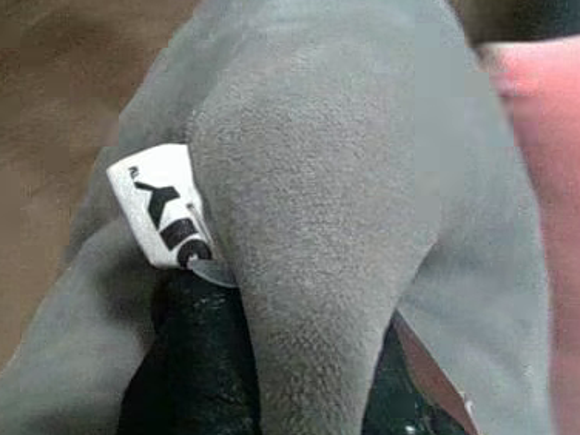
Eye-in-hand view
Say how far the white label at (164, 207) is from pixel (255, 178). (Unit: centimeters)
1.5 cm
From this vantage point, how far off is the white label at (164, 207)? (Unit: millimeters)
82 mm
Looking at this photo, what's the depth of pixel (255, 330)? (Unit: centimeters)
6.4 cm
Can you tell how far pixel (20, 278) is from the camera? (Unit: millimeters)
262 mm
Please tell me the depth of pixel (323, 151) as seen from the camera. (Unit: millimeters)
75 mm
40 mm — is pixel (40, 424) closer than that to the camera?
no
